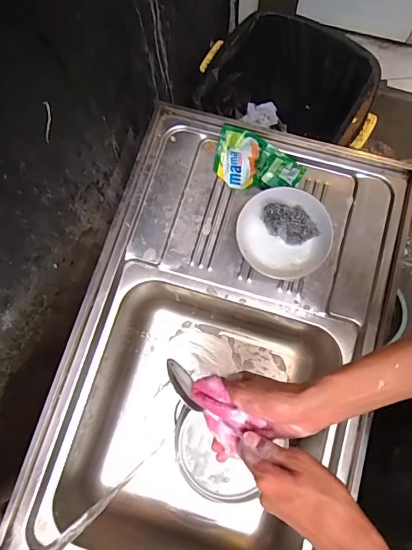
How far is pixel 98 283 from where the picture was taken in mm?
659

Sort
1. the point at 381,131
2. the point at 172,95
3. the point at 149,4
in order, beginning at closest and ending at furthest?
the point at 149,4 < the point at 172,95 < the point at 381,131

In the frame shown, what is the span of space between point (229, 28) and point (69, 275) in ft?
2.916

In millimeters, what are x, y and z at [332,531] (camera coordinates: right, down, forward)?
(108, 218, 349)

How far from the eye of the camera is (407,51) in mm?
1506

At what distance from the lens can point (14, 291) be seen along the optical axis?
0.547 metres

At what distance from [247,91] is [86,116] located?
730 mm

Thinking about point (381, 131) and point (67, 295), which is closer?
point (67, 295)

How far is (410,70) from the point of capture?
4.943ft

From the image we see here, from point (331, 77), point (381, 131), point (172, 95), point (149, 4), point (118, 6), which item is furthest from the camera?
point (381, 131)

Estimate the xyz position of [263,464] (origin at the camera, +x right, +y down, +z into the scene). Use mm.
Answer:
(57, 185, 400)

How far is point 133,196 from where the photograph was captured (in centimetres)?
70.1

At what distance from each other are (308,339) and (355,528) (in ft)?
1.462

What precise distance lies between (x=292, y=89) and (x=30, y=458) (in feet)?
3.599

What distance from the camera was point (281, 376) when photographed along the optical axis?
0.804 meters

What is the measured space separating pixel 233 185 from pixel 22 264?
0.368 meters

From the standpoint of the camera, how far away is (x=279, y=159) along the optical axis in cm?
68.9

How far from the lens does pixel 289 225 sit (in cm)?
64.4

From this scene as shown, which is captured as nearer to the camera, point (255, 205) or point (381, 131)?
point (255, 205)

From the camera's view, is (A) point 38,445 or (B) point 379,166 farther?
(B) point 379,166

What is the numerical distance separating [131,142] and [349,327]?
52.6 cm

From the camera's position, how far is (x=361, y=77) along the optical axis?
1052 millimetres

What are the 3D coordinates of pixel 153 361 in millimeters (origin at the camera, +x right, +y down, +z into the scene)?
(-106, 174, 827)
